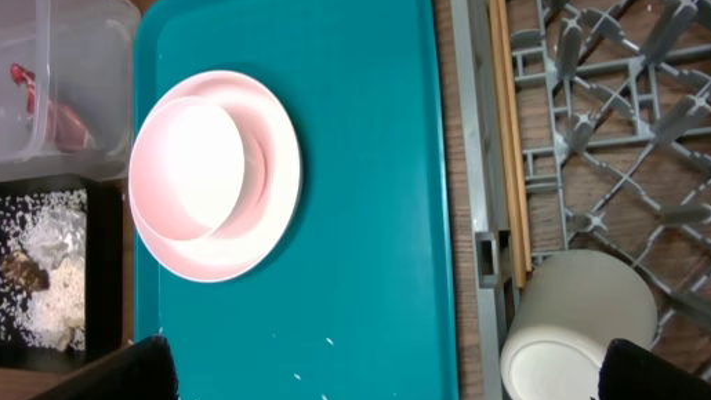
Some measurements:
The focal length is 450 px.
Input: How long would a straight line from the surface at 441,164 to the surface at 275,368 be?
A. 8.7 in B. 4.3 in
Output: A
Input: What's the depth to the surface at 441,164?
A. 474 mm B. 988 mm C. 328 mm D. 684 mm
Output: C
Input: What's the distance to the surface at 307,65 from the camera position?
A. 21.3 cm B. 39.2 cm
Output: B
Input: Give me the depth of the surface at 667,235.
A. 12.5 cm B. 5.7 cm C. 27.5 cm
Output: C
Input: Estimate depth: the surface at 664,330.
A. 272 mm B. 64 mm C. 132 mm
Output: A
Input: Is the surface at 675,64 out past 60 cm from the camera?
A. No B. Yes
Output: A
